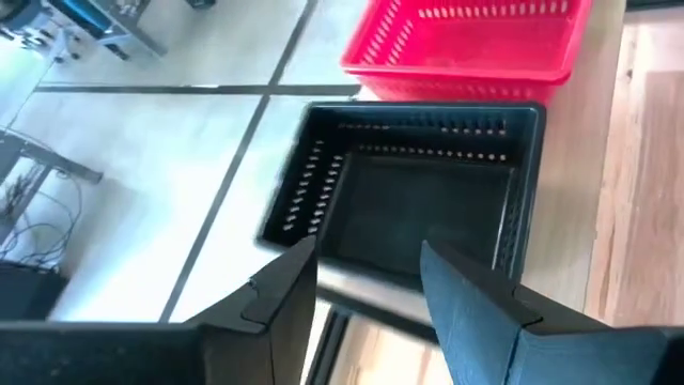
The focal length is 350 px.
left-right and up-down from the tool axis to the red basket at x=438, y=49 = 2.8 in to the right, 2.9 in up
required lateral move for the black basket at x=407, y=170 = right
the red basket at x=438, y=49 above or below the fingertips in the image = above
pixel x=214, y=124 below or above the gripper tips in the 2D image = above
